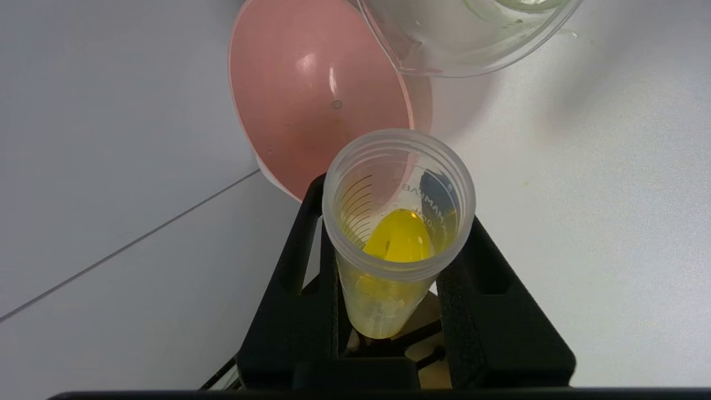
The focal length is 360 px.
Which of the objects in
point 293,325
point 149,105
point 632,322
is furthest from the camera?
point 149,105

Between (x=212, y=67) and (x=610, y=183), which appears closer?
(x=610, y=183)

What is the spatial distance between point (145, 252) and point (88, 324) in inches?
3.20

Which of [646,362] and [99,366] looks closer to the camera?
[646,362]

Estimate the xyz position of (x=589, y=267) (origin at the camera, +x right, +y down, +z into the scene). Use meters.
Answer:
(0.165, 0.049, 0.248)

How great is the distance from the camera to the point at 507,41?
8.31 inches

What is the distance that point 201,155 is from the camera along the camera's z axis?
35.4cm

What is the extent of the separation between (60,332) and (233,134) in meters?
0.238

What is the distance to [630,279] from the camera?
0.768ft

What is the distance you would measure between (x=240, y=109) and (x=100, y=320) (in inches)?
10.20

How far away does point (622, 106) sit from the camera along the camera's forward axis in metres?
0.193

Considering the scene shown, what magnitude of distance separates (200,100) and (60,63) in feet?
0.362

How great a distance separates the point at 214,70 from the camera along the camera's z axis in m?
0.316

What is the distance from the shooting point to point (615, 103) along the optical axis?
19.4 cm

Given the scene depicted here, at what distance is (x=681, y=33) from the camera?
0.544 ft

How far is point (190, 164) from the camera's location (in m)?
0.348

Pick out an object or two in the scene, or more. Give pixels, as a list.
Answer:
- beaker (460, 38)

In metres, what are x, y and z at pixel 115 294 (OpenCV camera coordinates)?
(-0.231, 0.095, 0.348)
